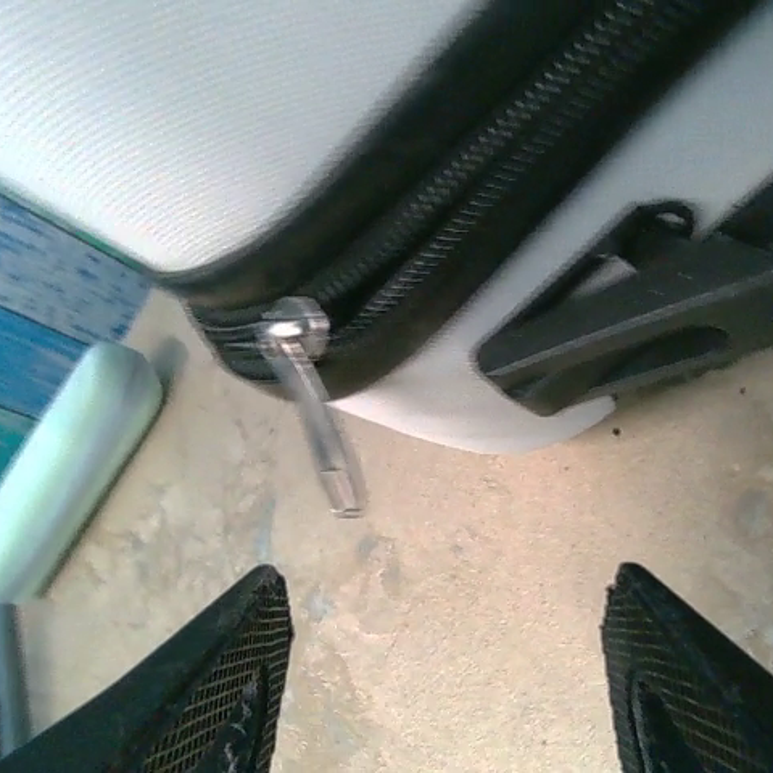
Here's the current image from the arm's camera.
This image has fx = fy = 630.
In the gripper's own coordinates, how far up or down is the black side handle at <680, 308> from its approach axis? 3.8 cm up
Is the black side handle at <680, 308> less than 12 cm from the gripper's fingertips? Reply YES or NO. YES
